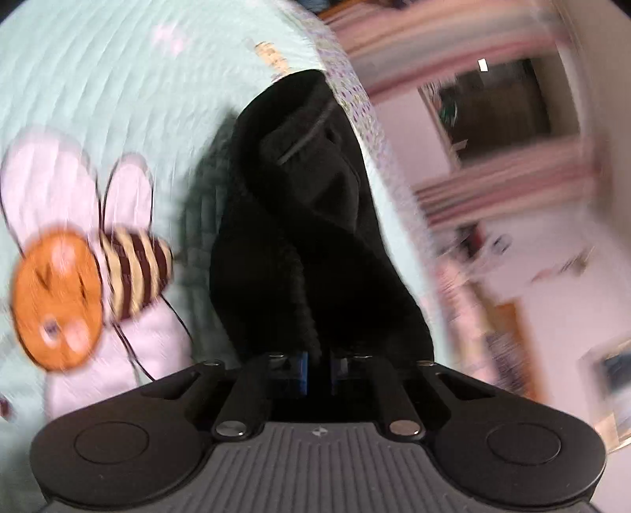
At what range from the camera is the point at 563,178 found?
1.830 meters

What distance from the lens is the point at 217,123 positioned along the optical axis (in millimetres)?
219

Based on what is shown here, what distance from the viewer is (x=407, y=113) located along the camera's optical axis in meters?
2.037

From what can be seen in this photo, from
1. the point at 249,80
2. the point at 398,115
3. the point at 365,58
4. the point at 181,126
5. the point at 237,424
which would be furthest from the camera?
the point at 398,115

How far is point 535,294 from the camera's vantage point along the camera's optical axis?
1.897 m

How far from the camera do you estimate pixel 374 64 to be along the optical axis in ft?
5.726

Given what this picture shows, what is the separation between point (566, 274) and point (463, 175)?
122.9cm

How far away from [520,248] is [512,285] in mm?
462

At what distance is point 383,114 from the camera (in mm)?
2080

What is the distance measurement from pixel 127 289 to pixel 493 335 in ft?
5.208

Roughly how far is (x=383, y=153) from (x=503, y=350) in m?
1.083

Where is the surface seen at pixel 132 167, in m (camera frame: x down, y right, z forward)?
(-0.060, -0.110, 0.140)

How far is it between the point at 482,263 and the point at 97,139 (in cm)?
276.1

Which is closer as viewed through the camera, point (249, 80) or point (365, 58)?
point (249, 80)

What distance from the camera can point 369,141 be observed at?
87.7 cm

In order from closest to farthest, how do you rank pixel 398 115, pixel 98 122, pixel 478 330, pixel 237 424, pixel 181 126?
1. pixel 237 424
2. pixel 98 122
3. pixel 181 126
4. pixel 478 330
5. pixel 398 115

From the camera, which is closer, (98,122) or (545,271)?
(98,122)

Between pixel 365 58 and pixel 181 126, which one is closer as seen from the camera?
pixel 181 126

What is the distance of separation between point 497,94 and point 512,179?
934mm

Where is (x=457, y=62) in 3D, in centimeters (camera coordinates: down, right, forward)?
(-156.0, 103.8, 161.1)

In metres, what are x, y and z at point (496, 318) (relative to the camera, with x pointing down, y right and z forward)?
(0.282, 1.041, 1.482)

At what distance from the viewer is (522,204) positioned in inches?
83.37

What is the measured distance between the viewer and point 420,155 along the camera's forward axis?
223.3 centimetres
